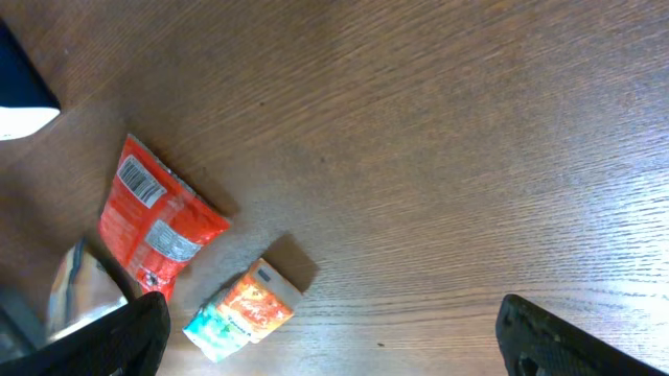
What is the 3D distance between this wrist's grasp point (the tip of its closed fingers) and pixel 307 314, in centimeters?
23.4

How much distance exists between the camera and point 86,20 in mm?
269

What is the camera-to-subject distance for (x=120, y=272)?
0.411 meters

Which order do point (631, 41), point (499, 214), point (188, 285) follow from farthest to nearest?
point (188, 285), point (499, 214), point (631, 41)

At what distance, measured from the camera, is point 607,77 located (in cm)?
16.1

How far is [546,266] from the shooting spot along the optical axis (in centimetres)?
21.0

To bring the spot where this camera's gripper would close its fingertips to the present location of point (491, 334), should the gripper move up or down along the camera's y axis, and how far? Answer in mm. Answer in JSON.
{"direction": "down", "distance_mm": 73}

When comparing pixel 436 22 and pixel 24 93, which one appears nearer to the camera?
pixel 436 22

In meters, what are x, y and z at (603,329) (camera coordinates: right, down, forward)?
(0.172, 0.090, 0.212)

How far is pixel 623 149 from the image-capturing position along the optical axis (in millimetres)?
171

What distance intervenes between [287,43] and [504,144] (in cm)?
14.4

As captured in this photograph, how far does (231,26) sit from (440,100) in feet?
0.473

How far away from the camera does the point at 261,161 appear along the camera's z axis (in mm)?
261

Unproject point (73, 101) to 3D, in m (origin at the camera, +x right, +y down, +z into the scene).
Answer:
(-0.242, -0.080, 0.315)

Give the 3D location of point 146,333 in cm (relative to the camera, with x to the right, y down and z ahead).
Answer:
(-4.6, 3.7, 8.4)

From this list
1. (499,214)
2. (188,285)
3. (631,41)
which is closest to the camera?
(631,41)

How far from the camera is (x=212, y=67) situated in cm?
24.3

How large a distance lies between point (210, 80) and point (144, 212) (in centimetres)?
12.6

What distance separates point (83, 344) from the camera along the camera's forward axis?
0.065m

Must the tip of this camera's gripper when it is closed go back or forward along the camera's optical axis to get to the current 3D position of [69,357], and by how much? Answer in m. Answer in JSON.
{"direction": "back", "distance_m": 0.034}

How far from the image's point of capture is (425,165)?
0.699 ft

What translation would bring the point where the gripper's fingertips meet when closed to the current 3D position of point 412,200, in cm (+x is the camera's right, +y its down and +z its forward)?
(5.4, -2.6, 13.1)

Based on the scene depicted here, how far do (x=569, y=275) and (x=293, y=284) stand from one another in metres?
0.207

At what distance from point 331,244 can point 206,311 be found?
15.5 centimetres

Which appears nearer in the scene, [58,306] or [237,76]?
[237,76]

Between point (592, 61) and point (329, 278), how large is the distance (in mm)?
223
